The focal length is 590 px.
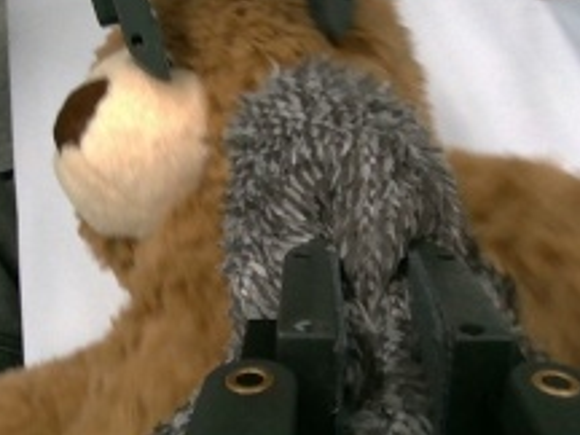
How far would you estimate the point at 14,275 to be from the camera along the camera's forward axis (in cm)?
37.9

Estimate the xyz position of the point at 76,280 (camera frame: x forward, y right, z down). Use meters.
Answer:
(0.255, -0.092, 0.028)

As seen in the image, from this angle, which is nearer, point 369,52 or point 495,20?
point 369,52

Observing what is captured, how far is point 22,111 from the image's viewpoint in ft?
1.009

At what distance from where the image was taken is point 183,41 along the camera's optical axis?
187 millimetres

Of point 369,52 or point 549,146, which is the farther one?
point 549,146

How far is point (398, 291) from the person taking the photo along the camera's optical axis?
99mm

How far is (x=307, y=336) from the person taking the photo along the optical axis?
73mm

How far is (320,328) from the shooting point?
75 millimetres

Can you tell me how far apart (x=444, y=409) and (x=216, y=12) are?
0.151 meters

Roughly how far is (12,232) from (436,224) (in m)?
0.364

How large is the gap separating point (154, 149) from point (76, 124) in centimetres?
2.3

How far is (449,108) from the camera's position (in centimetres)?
28.3

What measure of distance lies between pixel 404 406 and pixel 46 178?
0.246 meters

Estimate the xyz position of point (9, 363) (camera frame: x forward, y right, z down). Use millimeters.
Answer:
(334, -160, 84)

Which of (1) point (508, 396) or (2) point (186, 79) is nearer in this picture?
(1) point (508, 396)

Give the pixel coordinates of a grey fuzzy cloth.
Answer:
[334,151]

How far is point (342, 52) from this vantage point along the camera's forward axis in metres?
0.178
